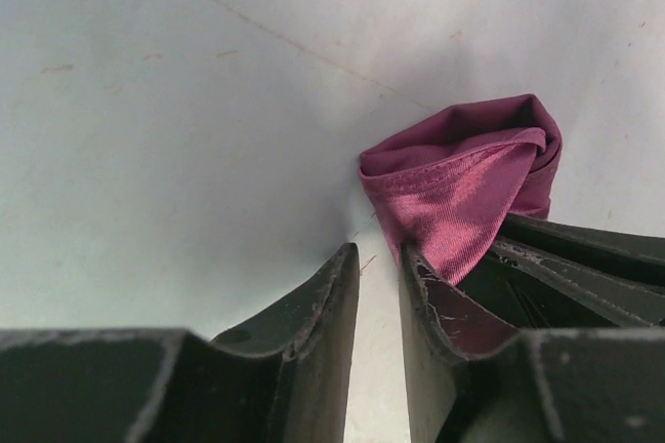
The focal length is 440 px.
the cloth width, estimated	1.9 inches
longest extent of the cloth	2.8 inches
